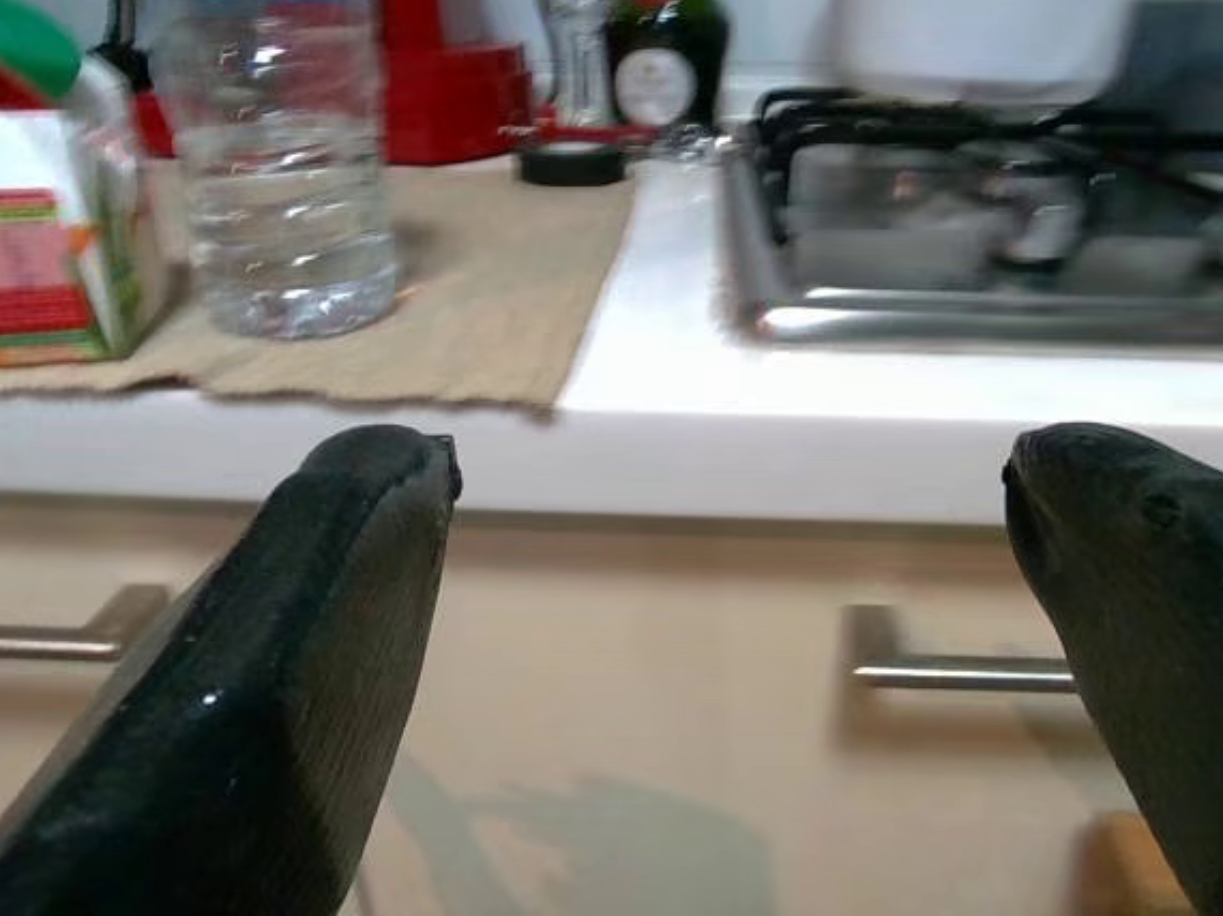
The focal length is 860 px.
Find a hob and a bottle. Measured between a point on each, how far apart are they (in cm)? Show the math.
Hob: pixel (1011, 243), depth ~ 30.3 cm
Bottle: pixel (273, 142), depth ~ 25.6 cm
Gap in the image plane ~ 24.0 cm
Depth gap = 30.3 - 25.6 = 4.7 cm
Straight-line distance = sqrt(gap in the image plane**2 + depth gap**2) = sqrt(24.0**2 + 4.7**2) = 24.5 cm
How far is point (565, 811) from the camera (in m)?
0.34
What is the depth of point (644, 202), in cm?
47.9
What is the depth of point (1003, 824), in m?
0.32
